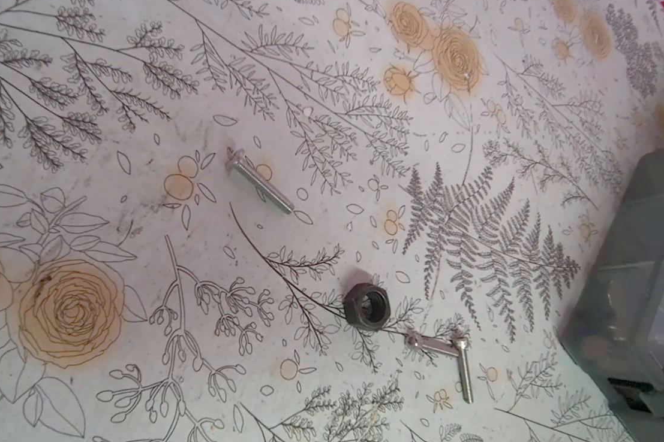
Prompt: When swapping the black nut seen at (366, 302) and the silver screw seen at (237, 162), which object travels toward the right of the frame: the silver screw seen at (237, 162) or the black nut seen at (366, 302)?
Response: the silver screw

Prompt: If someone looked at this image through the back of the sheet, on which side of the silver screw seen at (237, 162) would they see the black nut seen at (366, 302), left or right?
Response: left

